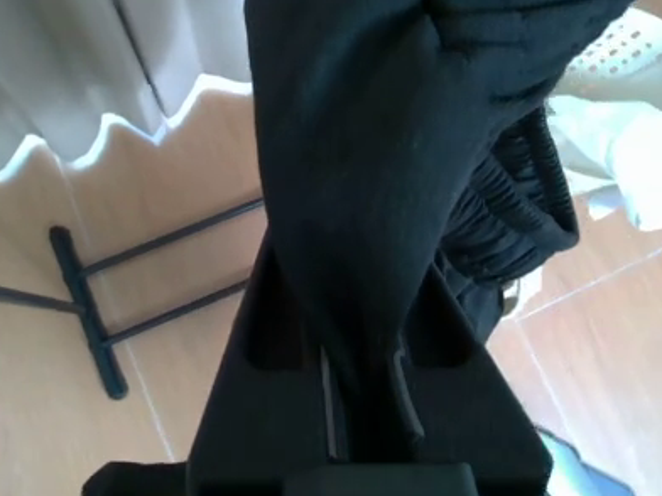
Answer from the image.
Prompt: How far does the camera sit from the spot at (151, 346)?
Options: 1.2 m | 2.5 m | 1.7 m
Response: 1.2 m

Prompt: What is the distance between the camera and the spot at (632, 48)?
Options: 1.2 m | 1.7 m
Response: 1.2 m

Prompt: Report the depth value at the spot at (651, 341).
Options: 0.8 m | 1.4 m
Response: 1.4 m

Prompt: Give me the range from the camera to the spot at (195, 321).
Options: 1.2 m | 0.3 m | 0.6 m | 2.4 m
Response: 1.2 m

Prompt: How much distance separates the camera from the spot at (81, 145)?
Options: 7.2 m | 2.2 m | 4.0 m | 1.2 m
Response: 1.2 m

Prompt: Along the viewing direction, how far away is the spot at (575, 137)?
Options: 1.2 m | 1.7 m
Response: 1.2 m

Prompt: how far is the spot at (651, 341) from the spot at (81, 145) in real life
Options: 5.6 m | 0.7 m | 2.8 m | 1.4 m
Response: 1.4 m

